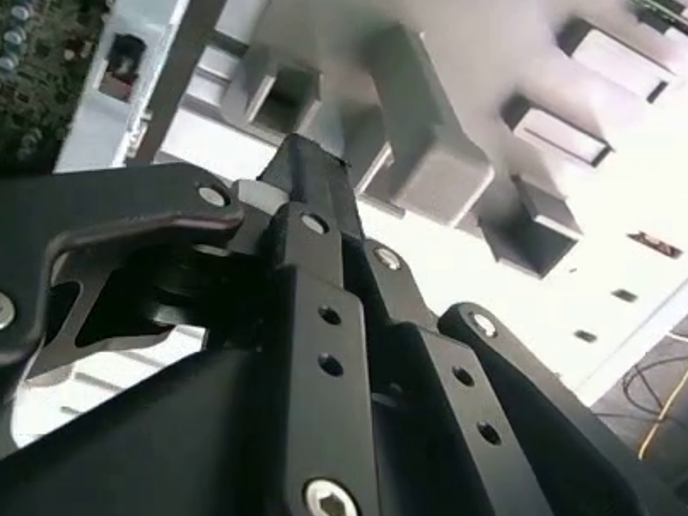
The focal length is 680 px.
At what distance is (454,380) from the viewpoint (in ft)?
0.326

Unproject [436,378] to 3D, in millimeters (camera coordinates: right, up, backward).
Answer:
(12, -17, -97)

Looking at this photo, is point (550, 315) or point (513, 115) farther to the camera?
point (550, 315)

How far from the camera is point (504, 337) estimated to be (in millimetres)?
126

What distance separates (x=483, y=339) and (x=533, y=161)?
29.3cm

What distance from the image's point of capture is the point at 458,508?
0.081 m

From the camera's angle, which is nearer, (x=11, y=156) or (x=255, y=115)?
(x=255, y=115)

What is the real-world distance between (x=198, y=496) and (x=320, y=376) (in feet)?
0.072

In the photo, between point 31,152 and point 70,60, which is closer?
point 70,60

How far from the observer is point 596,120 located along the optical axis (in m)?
0.380

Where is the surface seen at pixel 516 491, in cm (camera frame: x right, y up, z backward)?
(2.0, -2.7, -8.3)

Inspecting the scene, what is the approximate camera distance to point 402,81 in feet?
1.010

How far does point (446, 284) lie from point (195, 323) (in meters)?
0.350

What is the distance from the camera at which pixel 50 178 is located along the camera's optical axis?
0.095 meters

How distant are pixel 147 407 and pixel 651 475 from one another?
0.244ft

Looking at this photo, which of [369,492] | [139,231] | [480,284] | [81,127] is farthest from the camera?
[480,284]

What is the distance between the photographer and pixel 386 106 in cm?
31.2

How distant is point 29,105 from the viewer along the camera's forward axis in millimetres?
340

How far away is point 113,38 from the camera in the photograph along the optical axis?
0.582 ft

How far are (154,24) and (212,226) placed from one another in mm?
93

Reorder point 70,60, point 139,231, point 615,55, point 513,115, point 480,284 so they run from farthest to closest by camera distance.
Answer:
1. point 480,284
2. point 513,115
3. point 615,55
4. point 70,60
5. point 139,231

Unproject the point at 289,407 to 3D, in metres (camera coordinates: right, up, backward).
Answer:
(-0.006, -0.017, -0.076)

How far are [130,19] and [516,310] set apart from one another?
355 millimetres
